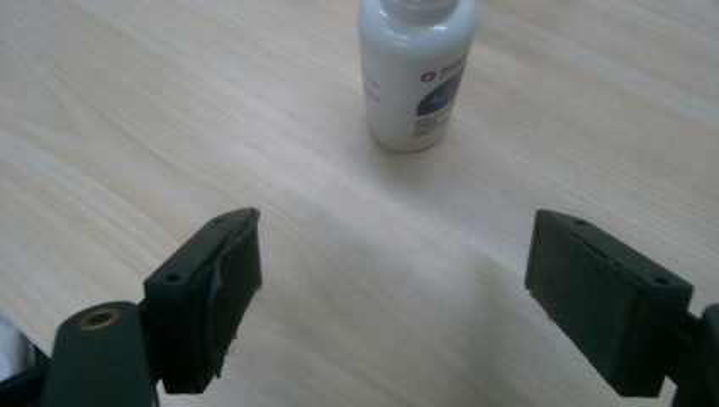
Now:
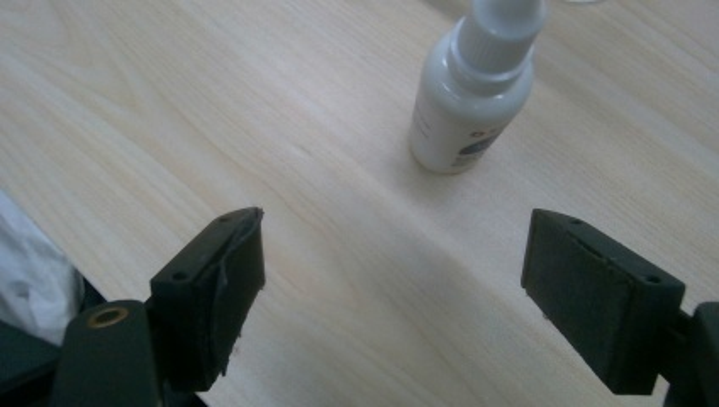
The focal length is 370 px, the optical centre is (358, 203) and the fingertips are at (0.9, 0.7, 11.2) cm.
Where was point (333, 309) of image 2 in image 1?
[302, 316]
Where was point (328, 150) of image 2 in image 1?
[282, 145]
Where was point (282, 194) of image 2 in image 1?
[235, 197]
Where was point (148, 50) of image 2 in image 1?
[87, 73]
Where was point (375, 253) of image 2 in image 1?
[345, 247]
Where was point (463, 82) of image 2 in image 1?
[401, 12]
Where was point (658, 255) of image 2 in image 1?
[659, 205]
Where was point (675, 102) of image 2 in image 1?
[639, 51]
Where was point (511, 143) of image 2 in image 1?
[476, 111]
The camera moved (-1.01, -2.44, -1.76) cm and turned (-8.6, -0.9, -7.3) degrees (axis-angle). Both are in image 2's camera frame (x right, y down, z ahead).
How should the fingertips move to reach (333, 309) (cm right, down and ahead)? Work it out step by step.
Match in image 1: (302, 316)
Lens distortion: small
With the camera's turn undone = (302, 316) rotated by (8.6, 0.9, 7.3) degrees = (300, 250)
Parallax in y = 250 - 309 = -59 px
Pixels from centre = 250 - 203 = 47 px
Depth = (focal length * move down - pixels from centre * move ahead) / parallax = (370 * (-2.44) - 47 * (-1.76)) / (-59) = (-902.8 - (-82.72)) / (-59) = -820.08 / (-59) = 13.9 cm
Right of the camera = (x - centre x) * depth / focal length = (333 - 358) * 13.9 / 370 = -0.9 cm
Down from the camera = (y - centre y) * depth / focal length = (309 - 203) * 13.9 / 370 = 4.0 cm
Offset = (right, down, depth) - fingertips = (-0.9, 4.0, 13.9) - (0.9, 0.7, 11.2) = (-1.8, 3.3, 2.7) cm
Between the fingers? no
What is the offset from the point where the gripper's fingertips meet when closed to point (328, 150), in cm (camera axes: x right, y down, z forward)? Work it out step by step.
Match in image 1: (282, 145)
Lens distortion: small
With the camera's turn undone = (282, 145) rotated by (8.6, 0.9, 7.3) degrees = (297, 77)
Parallax in y = 77 - 150 = -73 px
Pixels from centre = 77 - 203 = -126 px
Depth = (focal length * move down - pixels from centre * move ahead) / parallax = (370 * (-2.44) - (-126) * (-1.76)) / (-73) = (-902.8 - 221.76) / (-73) = -1124.56 / (-73) = 15.4 cm
Right of the camera = (x - centre x) * depth / focal length = (328 - 358) * 15.4 / 370 = -1.2 cm
Down from the camera = (y - centre y) * depth / focal length = (150 - 203) * 15.4 / 370 = -2.2 cm
Offset = (right, down, depth) - fingertips = (-1.2, -2.2, 15.4) - (0.9, 0.7, 11.2) = (-2.1, -2.9, 4.2) cm
Between the fingers? no
